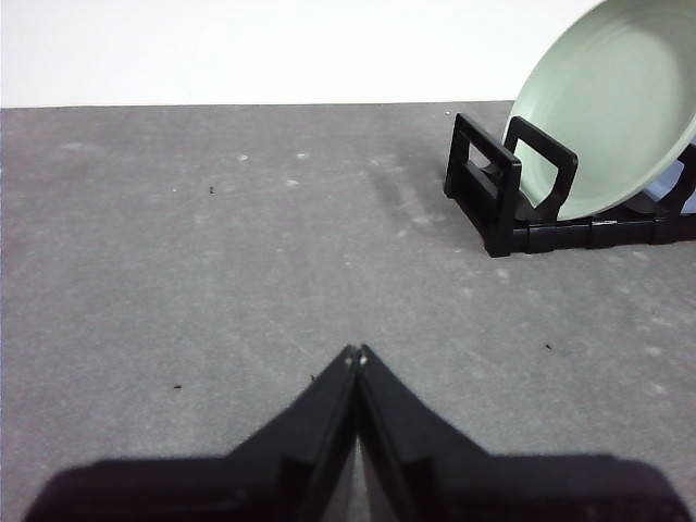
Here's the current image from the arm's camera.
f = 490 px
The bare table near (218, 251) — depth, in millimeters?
375 mm
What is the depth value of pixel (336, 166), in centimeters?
52.0 cm
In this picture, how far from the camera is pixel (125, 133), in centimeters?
57.3 cm
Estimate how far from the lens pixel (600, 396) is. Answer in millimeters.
272 mm
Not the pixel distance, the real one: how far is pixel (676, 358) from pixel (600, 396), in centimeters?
6.6 cm
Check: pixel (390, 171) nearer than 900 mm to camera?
yes
